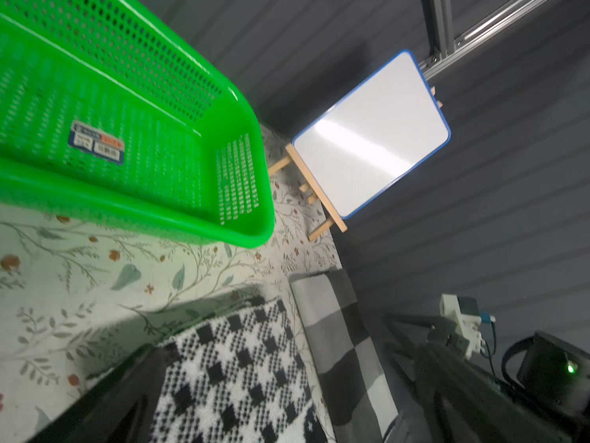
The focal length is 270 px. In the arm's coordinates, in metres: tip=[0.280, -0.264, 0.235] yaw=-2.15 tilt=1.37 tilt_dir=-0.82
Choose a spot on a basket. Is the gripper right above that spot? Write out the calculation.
Basket: at (72, 113)
Spot straight below the gripper: (57, 425)
Offset right in the image ~ -0.125 m (measured parallel to the ground, though from here the point appears right of the landing spot)
Offset up in the image ~ 0.242 m
Image right, in the arm's axes = (cos(yaw), sin(yaw)) = (cos(-2.15), sin(-2.15)) = (-0.547, -0.837)
Image up, in the arm's axes = (-sin(yaw), cos(yaw)) = (0.837, -0.547)
Move = offset right * image right + offset up * image up = -0.125 * (-0.547, -0.837) + 0.242 * (0.837, -0.547) = (0.271, -0.028) m
Target = tip + move = (0.280, -0.264) + (0.271, -0.028) = (0.551, -0.292) m
Length of the move = sqrt(0.271**2 + (-0.028)**2) = 0.272 m
Lined up (within 0.02 m)? 0.272 >= 0.02, so no
